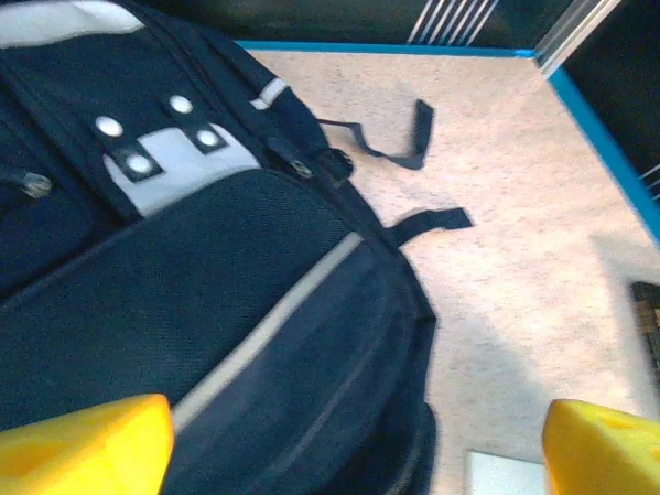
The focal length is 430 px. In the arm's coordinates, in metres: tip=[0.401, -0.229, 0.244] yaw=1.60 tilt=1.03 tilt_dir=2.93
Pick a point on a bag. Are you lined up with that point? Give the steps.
Bag: at (194, 256)
Where the gripper would land, going straight down: (243, 468)
Offset right in the image ~ -0.046 m
Offset up in the image ~ 0.119 m
Image right, in the arm's axes = (cos(yaw), sin(yaw)) = (cos(1.60), sin(1.60)) = (-0.029, 1.000)
Image up, in the arm's axes = (-sin(yaw), cos(yaw)) = (-1.000, -0.029)
Move = offset right * image right + offset up * image up = -0.046 * (-0.029, 1.000) + 0.119 * (-1.000, -0.029) = (-0.118, -0.049) m
Target = tip + move = (0.401, -0.229) + (-0.118, -0.049) = (0.283, -0.278) m
Length of the move = sqrt((-0.118)**2 + (-0.049)**2) = 0.128 m
Lined up (within 0.02 m)? 0.128 >= 0.02, so no
